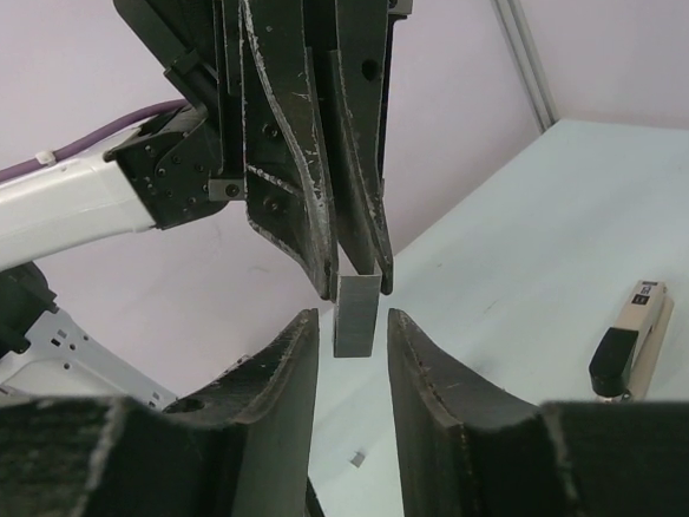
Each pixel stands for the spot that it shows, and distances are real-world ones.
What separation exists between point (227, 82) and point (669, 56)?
64.0cm

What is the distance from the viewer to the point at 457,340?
0.59 m

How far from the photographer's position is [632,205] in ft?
1.92

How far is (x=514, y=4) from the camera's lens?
76.1 cm

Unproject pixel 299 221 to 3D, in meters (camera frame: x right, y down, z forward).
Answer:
(-0.017, -0.014, 0.174)

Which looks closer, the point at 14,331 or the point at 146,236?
the point at 14,331

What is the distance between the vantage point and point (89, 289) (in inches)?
26.67

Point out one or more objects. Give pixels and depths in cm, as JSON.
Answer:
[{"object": "stapler", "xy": [629, 334], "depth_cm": 40.5}, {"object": "table", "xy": [540, 215], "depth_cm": 67.6}]

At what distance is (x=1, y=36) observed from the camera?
57.1 cm

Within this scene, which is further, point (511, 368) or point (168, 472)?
point (511, 368)

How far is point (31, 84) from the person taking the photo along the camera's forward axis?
59.4cm

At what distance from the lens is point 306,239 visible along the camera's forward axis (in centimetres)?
16.6

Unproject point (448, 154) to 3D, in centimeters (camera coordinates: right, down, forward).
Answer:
(19.2, -19.2, 84.7)

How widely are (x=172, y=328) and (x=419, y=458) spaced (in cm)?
73.5

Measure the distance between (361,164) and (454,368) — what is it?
83 mm

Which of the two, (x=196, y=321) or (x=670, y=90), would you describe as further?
(x=196, y=321)

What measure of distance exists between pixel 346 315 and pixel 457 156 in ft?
2.52

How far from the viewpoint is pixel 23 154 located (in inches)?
24.09
